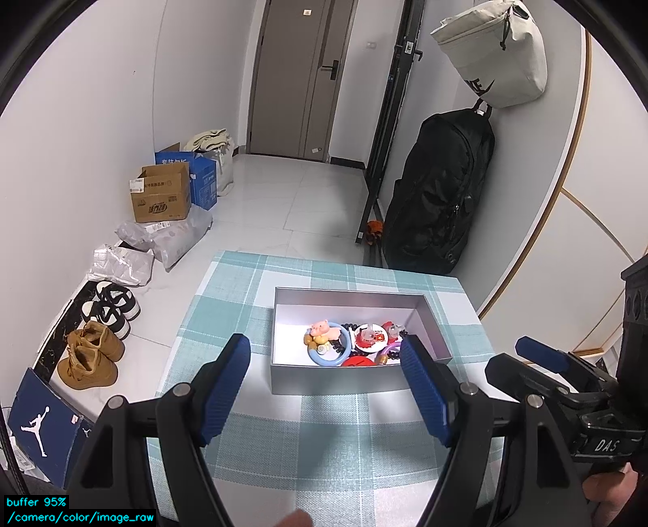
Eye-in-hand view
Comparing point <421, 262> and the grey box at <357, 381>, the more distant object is point <421, 262>.
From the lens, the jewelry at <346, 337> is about 0.283 m away.
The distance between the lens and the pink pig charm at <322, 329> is 0.278 m.
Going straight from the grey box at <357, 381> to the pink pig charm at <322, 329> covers 0.075 m.
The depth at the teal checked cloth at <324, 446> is 0.197 m.
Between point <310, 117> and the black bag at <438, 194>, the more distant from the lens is point <310, 117>.
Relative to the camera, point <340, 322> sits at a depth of 0.309 m.
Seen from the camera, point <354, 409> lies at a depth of 0.232 m.
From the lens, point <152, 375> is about 0.576 m away.
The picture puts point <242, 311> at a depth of 0.306 m.
